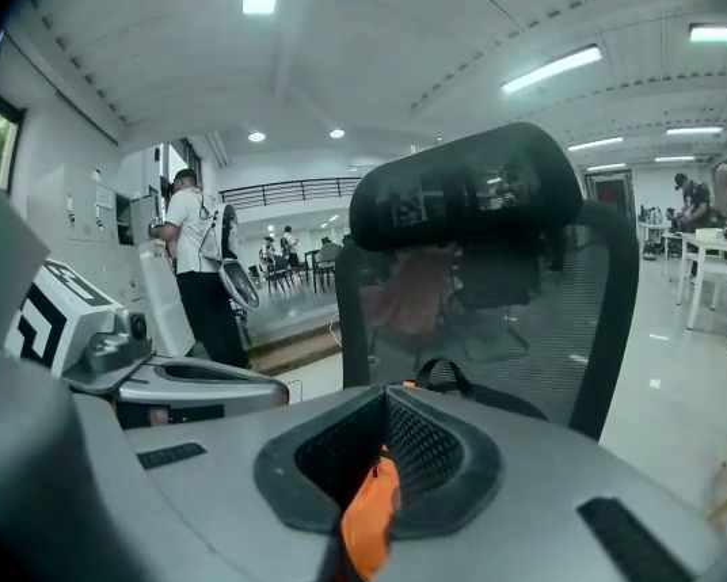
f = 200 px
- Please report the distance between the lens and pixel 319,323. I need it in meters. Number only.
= 2.278
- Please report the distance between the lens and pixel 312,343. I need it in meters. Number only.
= 2.033
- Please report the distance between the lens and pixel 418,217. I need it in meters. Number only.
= 0.323
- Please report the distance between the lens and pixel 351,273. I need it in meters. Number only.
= 0.436
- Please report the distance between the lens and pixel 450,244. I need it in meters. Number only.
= 0.324
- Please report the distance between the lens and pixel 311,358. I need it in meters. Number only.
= 1.863
